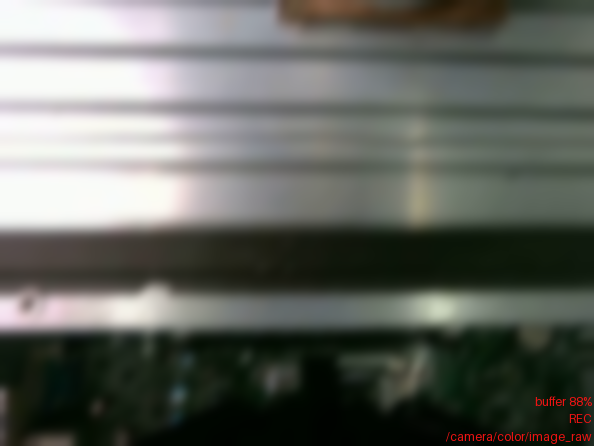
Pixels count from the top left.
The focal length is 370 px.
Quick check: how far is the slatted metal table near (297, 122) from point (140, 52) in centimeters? 11.6
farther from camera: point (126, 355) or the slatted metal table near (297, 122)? slatted metal table near (297, 122)
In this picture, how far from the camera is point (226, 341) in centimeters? 21.1
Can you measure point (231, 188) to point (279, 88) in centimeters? 7.6
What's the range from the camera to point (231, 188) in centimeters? 24.0
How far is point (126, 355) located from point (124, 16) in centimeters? 21.9
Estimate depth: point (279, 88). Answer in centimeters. 24.7
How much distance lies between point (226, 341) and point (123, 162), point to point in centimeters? 13.4
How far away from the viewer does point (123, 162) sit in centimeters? 24.0
